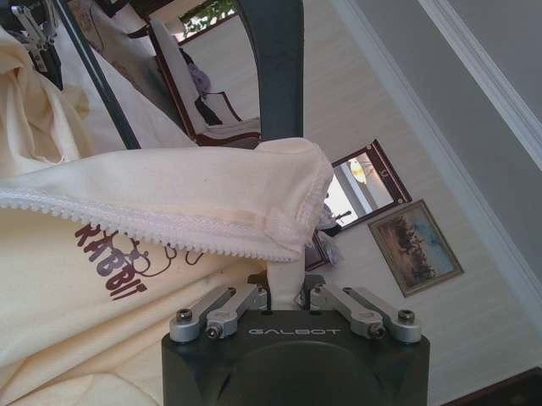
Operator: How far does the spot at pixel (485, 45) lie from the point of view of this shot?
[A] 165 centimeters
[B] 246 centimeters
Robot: B
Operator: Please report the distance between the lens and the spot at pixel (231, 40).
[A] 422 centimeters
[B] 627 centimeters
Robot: A
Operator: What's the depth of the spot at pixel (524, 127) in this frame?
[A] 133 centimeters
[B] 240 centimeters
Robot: B
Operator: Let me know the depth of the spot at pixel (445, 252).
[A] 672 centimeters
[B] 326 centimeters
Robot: B
